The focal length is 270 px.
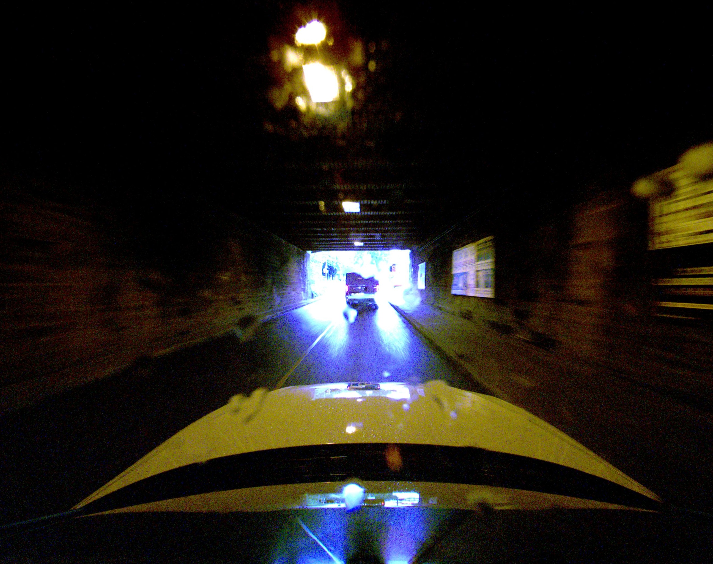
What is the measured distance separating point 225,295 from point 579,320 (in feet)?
32.3

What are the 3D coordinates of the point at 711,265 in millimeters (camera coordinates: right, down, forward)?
(3558, -150, 2709)

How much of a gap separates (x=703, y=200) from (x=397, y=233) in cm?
1287

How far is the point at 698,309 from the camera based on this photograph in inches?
112

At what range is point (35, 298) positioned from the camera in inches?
160

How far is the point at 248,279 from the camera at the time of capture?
11343mm

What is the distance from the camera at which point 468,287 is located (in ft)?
31.0

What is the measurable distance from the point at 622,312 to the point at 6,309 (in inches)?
340

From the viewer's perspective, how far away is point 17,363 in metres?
3.81

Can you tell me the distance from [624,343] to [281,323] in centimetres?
965

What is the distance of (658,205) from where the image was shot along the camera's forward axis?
325 cm

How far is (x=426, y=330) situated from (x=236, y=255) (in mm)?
7674

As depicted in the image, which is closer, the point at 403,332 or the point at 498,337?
the point at 498,337

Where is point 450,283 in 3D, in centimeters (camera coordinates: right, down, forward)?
(388, 13, 1165)

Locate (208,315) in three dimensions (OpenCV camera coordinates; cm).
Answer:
(-481, 108, 839)

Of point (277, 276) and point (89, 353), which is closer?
point (89, 353)

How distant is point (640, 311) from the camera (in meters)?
3.51

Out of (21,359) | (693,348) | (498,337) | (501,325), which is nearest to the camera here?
(693,348)

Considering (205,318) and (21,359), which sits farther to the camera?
(205,318)

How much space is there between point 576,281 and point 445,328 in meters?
3.88

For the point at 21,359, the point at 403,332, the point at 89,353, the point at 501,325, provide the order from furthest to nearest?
the point at 403,332
the point at 501,325
the point at 89,353
the point at 21,359

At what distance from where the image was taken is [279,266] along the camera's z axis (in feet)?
51.5

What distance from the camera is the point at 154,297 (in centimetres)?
633
